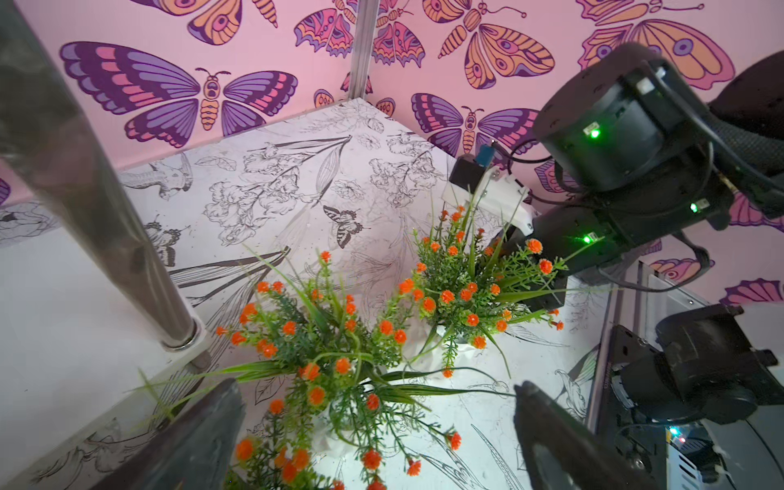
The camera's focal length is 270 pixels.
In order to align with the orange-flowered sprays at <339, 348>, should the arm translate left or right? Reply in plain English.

That's left.

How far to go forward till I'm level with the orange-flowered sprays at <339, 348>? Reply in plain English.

The orange-flowered sprays at <339, 348>: 68 mm.

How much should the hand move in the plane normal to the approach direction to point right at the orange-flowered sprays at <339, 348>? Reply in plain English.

Move the gripper 26 mm to the left and 52 mm down.

